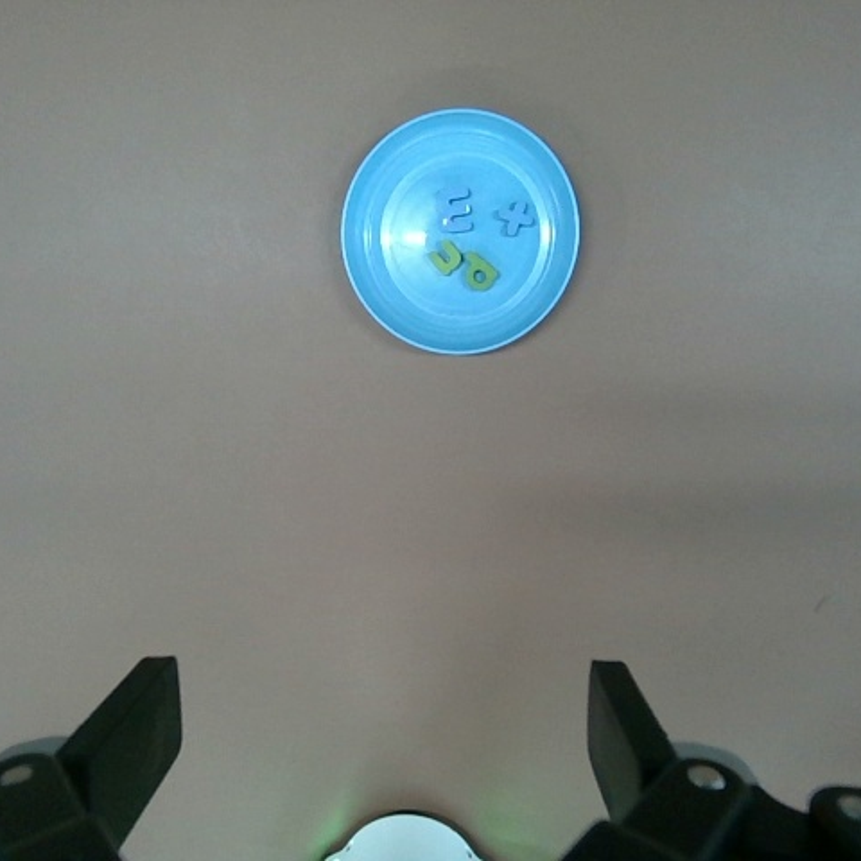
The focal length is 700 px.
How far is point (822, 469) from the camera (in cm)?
62.4
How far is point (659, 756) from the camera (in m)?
0.114
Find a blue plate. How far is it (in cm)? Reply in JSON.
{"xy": [460, 214], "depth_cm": 59.5}
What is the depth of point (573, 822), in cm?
70.8
